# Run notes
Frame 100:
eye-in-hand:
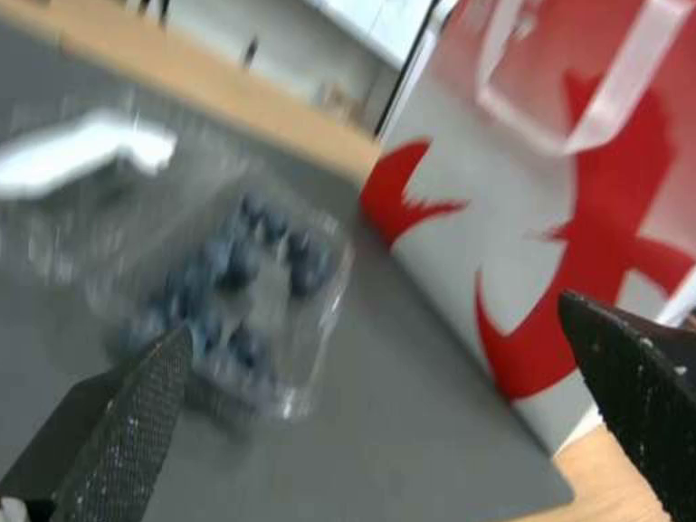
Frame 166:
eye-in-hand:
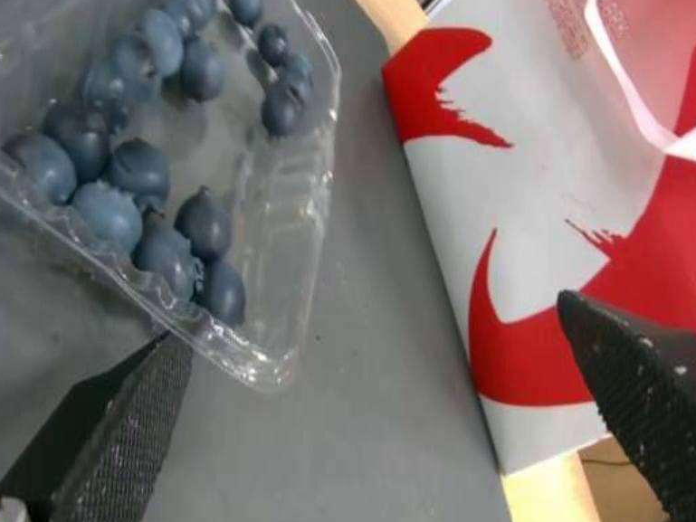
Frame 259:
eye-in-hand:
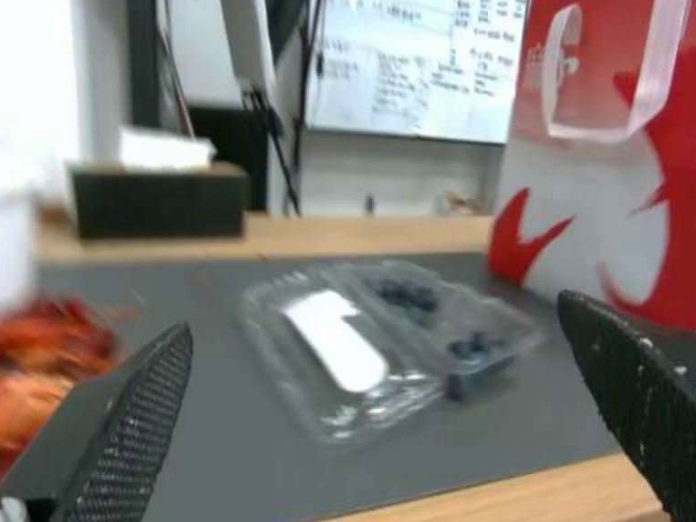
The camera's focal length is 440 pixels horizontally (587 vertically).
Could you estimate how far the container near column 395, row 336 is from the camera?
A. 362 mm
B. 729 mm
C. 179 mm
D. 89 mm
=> A
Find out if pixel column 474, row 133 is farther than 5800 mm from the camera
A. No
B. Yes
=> A
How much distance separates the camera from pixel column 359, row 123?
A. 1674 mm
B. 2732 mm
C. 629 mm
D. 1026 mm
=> B
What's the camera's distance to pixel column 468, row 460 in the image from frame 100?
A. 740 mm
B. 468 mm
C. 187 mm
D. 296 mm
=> D
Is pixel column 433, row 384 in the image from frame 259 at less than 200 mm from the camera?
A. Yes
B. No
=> B
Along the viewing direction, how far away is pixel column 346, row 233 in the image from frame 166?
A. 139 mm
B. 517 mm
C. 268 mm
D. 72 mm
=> C
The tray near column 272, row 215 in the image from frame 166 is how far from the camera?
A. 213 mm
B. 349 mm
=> A
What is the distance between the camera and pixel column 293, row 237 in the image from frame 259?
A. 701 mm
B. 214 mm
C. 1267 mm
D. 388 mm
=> A
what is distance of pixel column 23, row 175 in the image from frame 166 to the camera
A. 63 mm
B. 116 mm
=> B
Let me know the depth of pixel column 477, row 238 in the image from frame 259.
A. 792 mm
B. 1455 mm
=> A
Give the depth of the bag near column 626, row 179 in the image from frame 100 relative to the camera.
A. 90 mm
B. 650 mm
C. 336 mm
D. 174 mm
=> C
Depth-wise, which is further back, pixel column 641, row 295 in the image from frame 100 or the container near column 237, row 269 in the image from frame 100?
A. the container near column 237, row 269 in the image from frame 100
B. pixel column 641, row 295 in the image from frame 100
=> B
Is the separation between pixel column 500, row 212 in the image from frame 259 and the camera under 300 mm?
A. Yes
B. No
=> B
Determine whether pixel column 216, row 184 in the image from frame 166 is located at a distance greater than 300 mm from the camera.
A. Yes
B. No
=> B
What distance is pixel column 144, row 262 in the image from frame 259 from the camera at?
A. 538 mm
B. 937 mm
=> A
